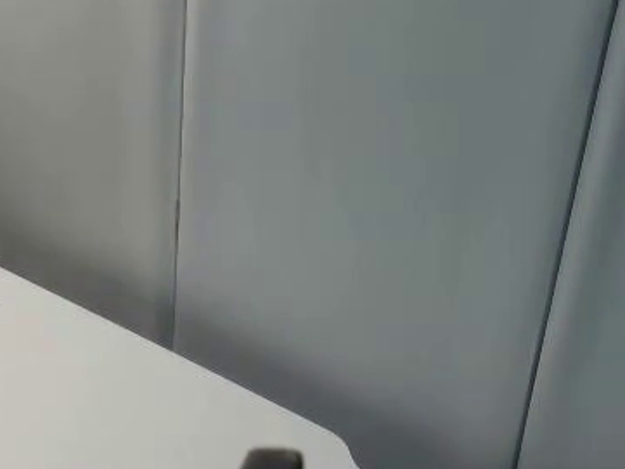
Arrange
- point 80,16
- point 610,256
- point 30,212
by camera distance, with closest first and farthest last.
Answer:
1. point 610,256
2. point 80,16
3. point 30,212

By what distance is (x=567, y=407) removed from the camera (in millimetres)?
819

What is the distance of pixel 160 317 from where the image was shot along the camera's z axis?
1.114m

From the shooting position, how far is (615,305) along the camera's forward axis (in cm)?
76.4

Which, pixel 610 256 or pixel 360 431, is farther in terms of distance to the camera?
pixel 360 431

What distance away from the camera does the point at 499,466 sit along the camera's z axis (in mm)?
882

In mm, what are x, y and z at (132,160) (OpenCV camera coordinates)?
(-180, -75, 1063)

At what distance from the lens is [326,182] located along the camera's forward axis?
90.9cm

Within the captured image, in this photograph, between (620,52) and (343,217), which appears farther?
(343,217)

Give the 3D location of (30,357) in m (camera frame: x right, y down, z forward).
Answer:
(-0.262, 0.115, 0.994)

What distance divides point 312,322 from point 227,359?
0.441 ft

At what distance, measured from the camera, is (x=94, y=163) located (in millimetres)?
1103

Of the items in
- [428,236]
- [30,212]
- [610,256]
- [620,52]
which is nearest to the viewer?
[620,52]

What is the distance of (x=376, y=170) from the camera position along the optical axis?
868 millimetres

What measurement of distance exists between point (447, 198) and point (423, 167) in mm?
32

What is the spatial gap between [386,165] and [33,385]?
375 millimetres

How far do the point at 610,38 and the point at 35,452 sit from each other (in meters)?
0.549

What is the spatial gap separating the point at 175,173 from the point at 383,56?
11.31 inches

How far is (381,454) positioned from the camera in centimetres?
96.6

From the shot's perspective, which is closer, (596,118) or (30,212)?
(596,118)

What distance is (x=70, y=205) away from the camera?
115.1 centimetres

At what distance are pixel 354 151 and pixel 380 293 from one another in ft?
0.415

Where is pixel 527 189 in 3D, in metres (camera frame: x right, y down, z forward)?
(0.160, -0.034, 0.781)
